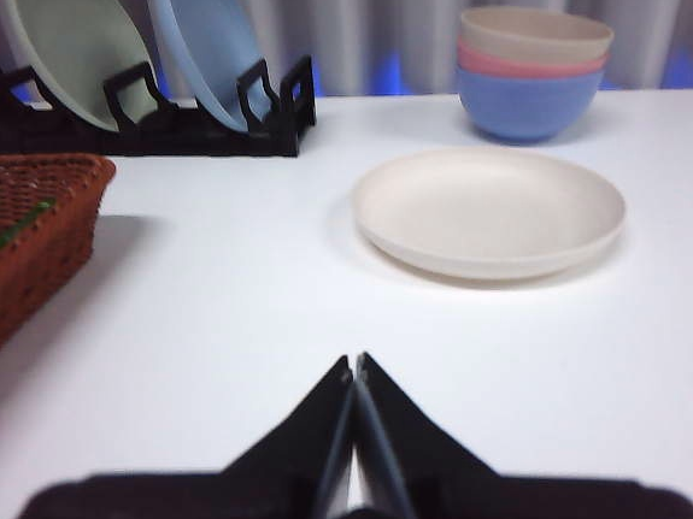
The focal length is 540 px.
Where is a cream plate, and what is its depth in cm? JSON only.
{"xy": [488, 207], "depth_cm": 44.6}
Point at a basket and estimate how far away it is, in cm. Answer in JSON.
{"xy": [25, 236], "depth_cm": 30.7}
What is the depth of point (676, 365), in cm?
29.4
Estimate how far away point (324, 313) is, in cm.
34.4
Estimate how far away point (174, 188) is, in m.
0.522
